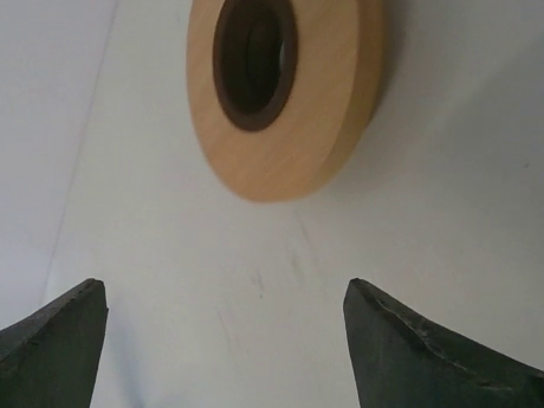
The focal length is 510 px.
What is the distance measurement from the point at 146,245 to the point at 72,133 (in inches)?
7.32

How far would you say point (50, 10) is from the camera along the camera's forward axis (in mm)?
383

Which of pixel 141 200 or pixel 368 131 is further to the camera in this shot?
pixel 141 200

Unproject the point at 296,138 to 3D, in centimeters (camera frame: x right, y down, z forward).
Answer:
(0.9, -2.4, 19.5)

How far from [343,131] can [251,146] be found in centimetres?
5.1

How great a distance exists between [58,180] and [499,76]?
1.704 feet

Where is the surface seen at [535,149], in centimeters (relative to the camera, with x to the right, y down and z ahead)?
(7.2, -1.5, 14.6)

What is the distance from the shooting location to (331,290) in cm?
22.1

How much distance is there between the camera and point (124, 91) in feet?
1.330

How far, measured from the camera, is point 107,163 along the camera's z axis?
0.462m

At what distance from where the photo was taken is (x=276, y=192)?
210 millimetres

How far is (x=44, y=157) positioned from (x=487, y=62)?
48.1cm

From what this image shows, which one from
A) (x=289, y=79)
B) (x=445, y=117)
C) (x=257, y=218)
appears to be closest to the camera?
(x=445, y=117)

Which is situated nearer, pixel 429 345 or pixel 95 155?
pixel 429 345

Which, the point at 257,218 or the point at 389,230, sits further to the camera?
the point at 257,218

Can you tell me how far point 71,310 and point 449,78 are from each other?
13.0 cm

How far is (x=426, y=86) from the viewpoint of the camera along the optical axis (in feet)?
0.567

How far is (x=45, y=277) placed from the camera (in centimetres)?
77.3

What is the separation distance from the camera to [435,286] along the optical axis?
0.176 meters

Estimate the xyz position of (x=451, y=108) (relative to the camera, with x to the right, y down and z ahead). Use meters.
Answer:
(0.056, -0.030, 0.166)

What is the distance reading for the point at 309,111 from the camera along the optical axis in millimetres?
186

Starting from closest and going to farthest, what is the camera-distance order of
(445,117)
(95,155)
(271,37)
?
(445,117) → (271,37) → (95,155)

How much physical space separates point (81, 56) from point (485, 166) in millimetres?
376
